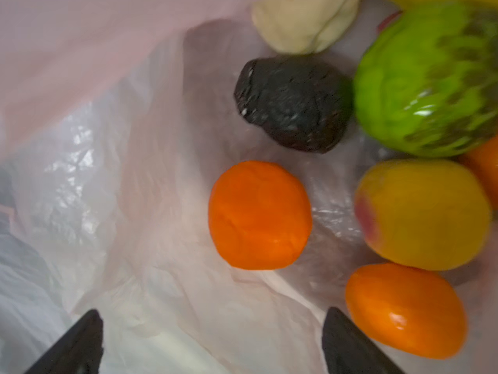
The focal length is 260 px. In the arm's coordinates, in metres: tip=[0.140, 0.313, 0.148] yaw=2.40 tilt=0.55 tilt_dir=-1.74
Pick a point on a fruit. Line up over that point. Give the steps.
Fruit: at (259, 216)
Where the gripper would land: (251, 257)
Error right in the image ≈ 0.005 m
Error up in the image ≈ 0.025 m
Image right, in the arm's axes = (cos(yaw), sin(yaw)) = (cos(2.40), sin(2.40)) = (-0.737, 0.675)
Image up, in the arm's axes = (-sin(yaw), cos(yaw)) = (-0.675, -0.737)
Move = error right × image right + error up × image up = 0.005 × (-0.737, 0.675) + 0.025 × (-0.675, -0.737) = (-0.021, -0.015) m
Target = tip + move = (0.140, 0.313) + (-0.021, -0.015) = (0.119, 0.298) m
Distance to move = √((-0.021)² + (-0.015)²) = 0.026 m
Already lined up (within 0.02 m)? 0.026 ≥ 0.02, so no
